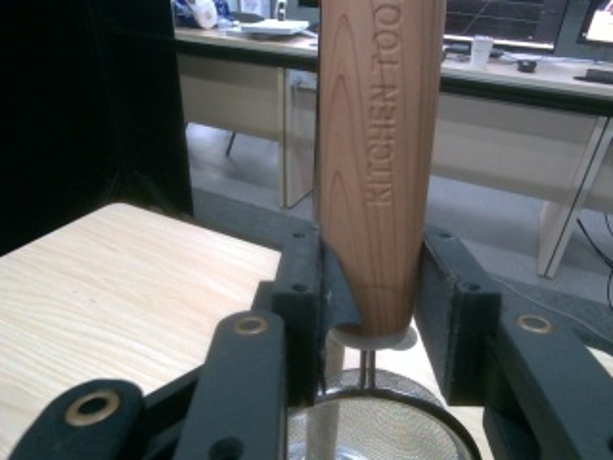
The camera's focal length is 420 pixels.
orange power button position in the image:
orange power button not found
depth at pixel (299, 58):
1.17 m
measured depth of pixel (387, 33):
0.08 m
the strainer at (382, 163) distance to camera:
0.09 m
